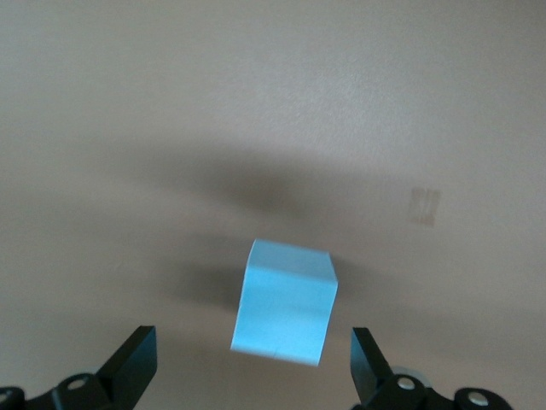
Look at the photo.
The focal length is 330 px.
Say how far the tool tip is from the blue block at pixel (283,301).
6.5 cm
